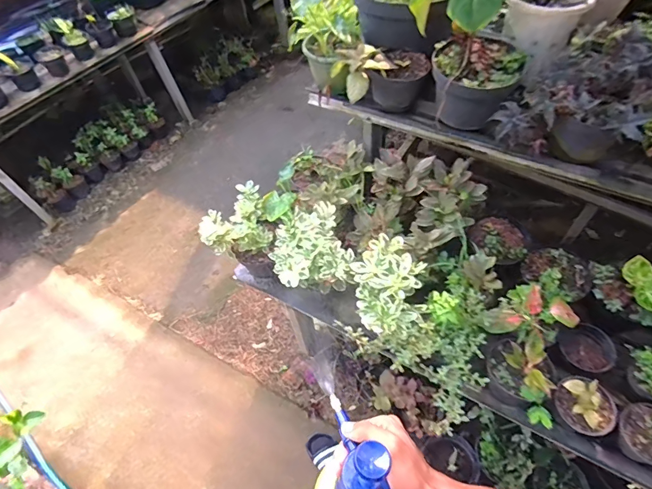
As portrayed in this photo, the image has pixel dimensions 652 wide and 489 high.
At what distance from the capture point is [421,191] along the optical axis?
112.4 centimetres

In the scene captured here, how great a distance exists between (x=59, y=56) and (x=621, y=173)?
242.7cm

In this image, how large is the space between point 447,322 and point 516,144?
1.580ft

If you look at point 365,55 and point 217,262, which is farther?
point 217,262

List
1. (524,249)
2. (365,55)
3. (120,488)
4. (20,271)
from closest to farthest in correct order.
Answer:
1. (365,55)
2. (524,249)
3. (120,488)
4. (20,271)

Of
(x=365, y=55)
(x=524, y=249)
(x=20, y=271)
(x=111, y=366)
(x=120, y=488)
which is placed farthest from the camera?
(x=20, y=271)

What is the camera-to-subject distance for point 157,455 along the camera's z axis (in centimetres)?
142.9

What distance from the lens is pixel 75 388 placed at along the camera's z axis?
61.95 inches

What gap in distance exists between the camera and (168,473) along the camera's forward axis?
4.551 ft

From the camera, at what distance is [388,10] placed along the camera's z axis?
1.014 m

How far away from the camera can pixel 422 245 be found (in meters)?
1.022

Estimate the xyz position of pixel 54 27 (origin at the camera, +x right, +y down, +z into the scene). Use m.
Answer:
(-1.376, -1.101, 1.945)

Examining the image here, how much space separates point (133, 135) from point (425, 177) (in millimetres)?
2081

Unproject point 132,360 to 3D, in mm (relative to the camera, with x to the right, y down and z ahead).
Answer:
(-832, 498, 1647)

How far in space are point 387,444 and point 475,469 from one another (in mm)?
1118

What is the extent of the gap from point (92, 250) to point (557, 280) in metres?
2.144

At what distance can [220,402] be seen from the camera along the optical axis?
1523 millimetres

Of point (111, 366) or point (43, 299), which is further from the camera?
point (43, 299)

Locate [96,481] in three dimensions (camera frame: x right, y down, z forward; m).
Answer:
(-0.829, 0.858, 1.390)

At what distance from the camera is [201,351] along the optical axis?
1.658m

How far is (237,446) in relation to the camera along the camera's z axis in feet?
4.642

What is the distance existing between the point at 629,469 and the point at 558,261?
51.3 centimetres

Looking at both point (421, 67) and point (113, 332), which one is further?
point (113, 332)
